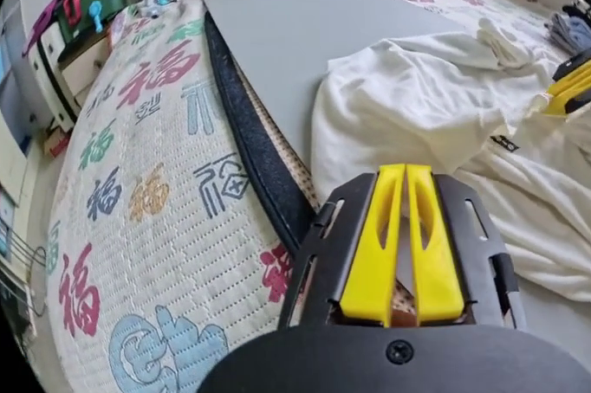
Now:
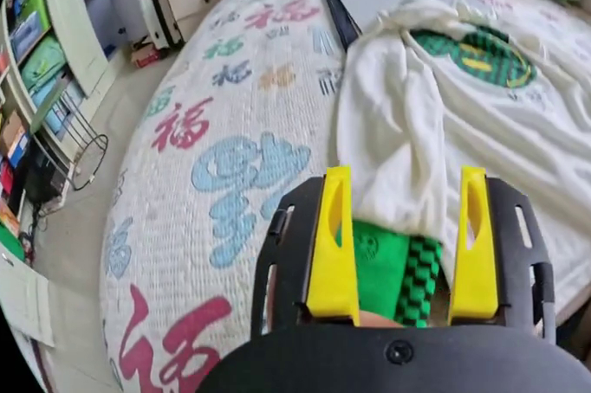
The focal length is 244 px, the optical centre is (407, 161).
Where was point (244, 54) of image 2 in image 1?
[114, 157]
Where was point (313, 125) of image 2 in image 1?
[209, 284]
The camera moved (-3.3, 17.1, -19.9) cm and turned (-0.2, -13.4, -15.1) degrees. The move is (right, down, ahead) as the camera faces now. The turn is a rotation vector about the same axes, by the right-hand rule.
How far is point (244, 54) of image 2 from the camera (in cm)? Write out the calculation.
Same point in image 1: (114, 157)
Lens distortion: too large to triangulate
Depth by eye ≈ 65.2 cm
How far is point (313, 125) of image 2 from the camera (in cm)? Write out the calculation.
Same point in image 1: (209, 284)
Lens distortion: too large to triangulate
Depth by eye ≈ 49.3 cm
